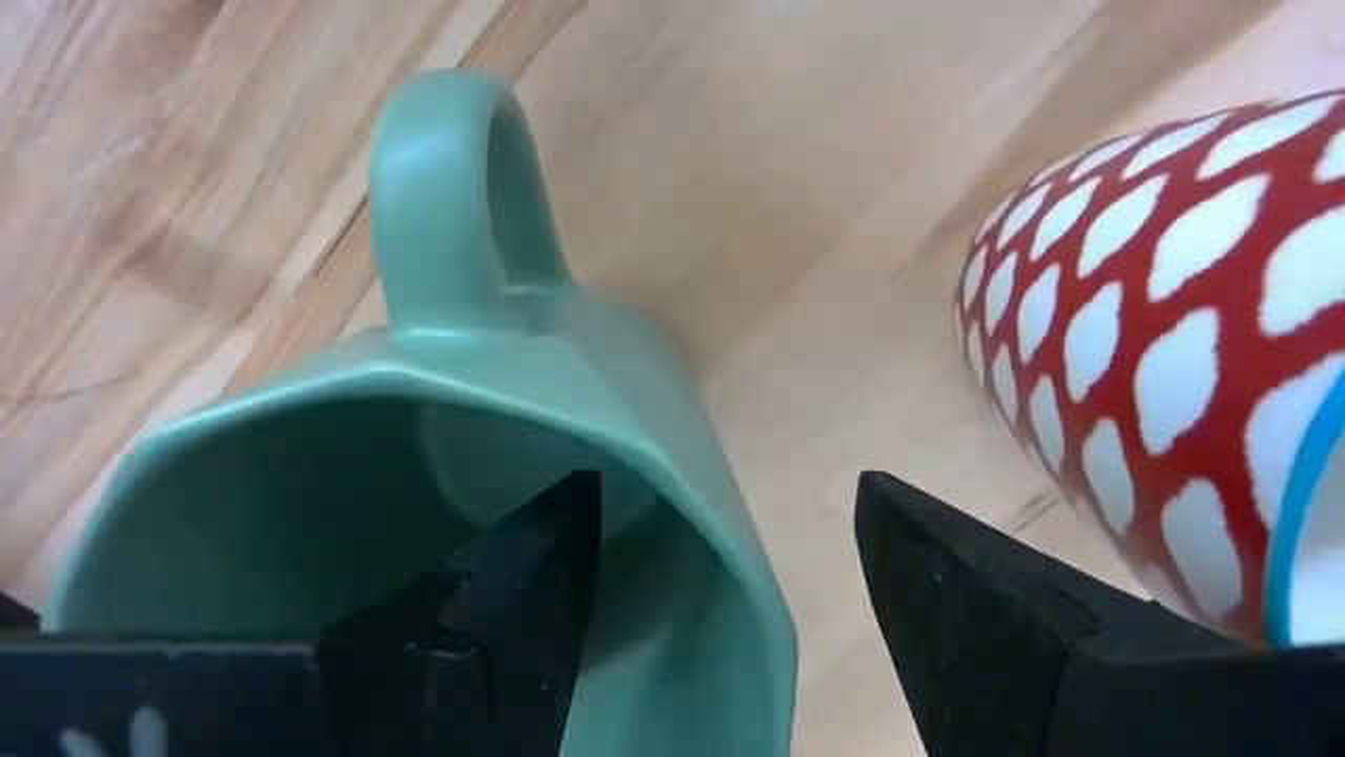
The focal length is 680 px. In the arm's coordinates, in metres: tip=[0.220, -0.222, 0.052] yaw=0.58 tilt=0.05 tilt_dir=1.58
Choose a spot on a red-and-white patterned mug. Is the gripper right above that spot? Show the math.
Red-and-white patterned mug: pixel (1150, 295)
Going straight down, the gripper lands at: (740, 503)
Error right in the image ≈ 0.049 m
Error up in the image ≈ 0.036 m
Image right, in the arm's axes = (cos(yaw), sin(yaw)) = (cos(0.58), sin(0.58)) = (0.836, 0.548)
Image up, in the arm's axes = (-sin(yaw), cos(yaw)) = (-0.548, 0.836)
Move = error right · image right + error up · image up = 0.049 · (0.836, 0.548) + 0.036 · (-0.548, 0.836) = (0.021, 0.057) m
Target = tip + move = (0.220, -0.222) + (0.021, 0.057) = (0.241, -0.165) m
Distance to move = √(0.021² + 0.057²) = 0.061 m
Lined up (within 0.02 m)? 0.061 ≥ 0.02, so no
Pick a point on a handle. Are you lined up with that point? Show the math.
Handle: pixel (465, 232)
Going straight down, the gripper lands at: (740, 503)
Error right in the image ≈ -0.035 m
Error up in the image ≈ 0.045 m
Image right, in the arm's axes = (cos(yaw), sin(yaw)) = (cos(0.58), sin(0.58)) = (0.836, 0.548)
Image up, in the arm's axes = (-sin(yaw), cos(yaw)) = (-0.548, 0.836)
Move = error right · image right + error up · image up = -0.035 · (0.836, 0.548) + 0.045 · (-0.548, 0.836) = (-0.054, 0.018) m
Target = tip + move = (0.220, -0.222) + (-0.054, 0.018) = (0.166, -0.204) m
Distance to move = √((-0.054)² + 0.018²) = 0.057 m
Lined up (within 0.02 m)? 0.057 ≥ 0.02, so no
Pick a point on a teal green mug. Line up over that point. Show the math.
Teal green mug: pixel (309, 490)
Going straight down, the gripper lands at: (740, 503)
Error right in the image ≈ -0.075 m
Error up in the image ≈ -0.002 m
Image right, in the arm's axes = (cos(yaw), sin(yaw)) = (cos(0.58), sin(0.58)) = (0.836, 0.548)
Image up, in the arm's axes = (-sin(yaw), cos(yaw)) = (-0.548, 0.836)
Move = error right · image right + error up · image up = -0.075 · (0.836, 0.548) + (-0.002) · (-0.548, 0.836) = (-0.062, -0.043) m
Target = tip + move = (0.220, -0.222) + (-0.062, -0.043) = (0.158, -0.265) m
Distance to move = √((-0.062)² + (-0.043)²) = 0.075 m
Already lined up (within 0.02 m)? 0.075 ≥ 0.02, so no
